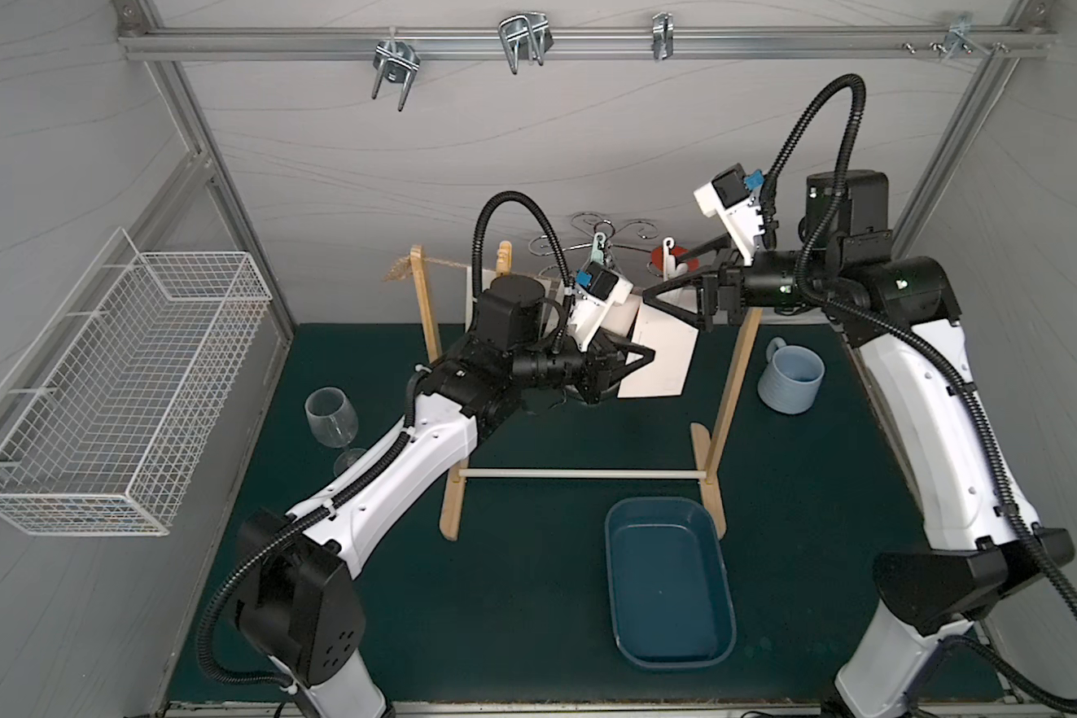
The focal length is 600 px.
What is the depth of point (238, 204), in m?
1.02
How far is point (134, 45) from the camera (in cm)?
78.4
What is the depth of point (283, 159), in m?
0.97
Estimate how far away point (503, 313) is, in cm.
58.0
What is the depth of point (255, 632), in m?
0.47
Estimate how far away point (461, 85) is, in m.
0.88
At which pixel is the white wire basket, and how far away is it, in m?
(117, 427), 0.690 m
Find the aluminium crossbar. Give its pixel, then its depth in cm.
(965, 39), 78.3 cm
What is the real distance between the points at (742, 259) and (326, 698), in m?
0.57
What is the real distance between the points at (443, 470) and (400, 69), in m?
0.58
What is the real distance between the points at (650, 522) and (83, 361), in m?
0.78
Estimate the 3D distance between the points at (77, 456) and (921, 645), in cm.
88.4
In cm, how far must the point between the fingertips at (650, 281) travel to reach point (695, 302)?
8.7
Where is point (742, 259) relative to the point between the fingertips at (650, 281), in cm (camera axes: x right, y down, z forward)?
7.7, -0.8, -7.8
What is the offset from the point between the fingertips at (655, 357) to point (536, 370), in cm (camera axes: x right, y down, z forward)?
-14.3, 1.7, -7.0
